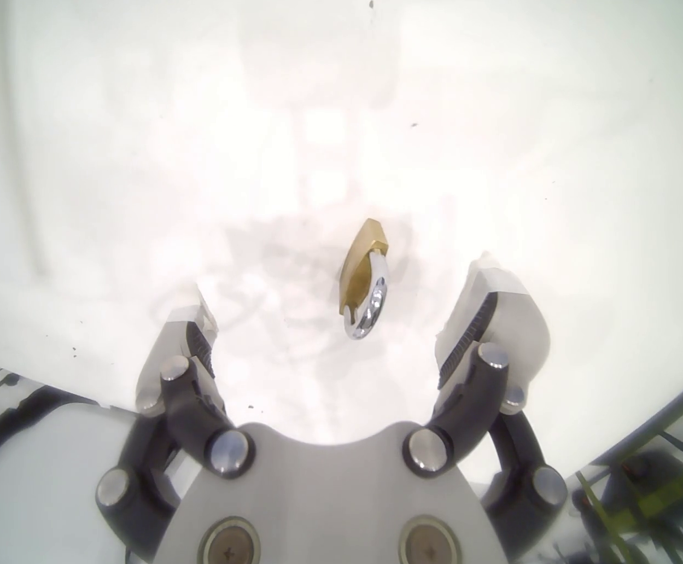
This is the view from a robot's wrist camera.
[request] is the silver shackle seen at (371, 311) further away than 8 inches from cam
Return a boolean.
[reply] False
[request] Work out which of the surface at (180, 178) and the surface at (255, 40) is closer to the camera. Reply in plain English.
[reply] Between the surface at (180, 178) and the surface at (255, 40), the lens is nearest to the surface at (255, 40).
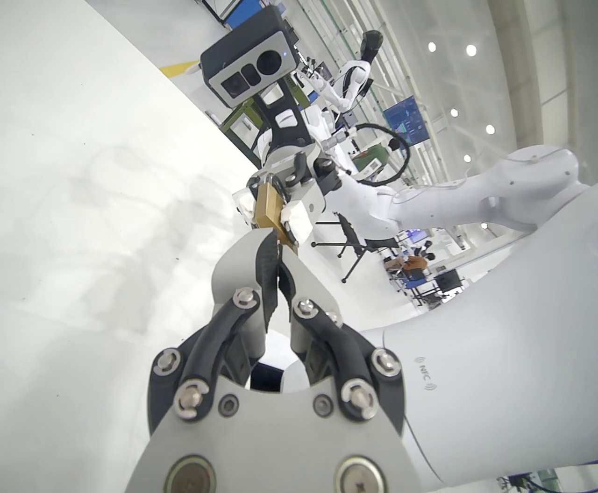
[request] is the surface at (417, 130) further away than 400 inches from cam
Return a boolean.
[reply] False
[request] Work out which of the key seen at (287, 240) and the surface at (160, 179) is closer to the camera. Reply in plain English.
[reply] Between the key seen at (287, 240) and the surface at (160, 179), the lens is nearest to the key seen at (287, 240).
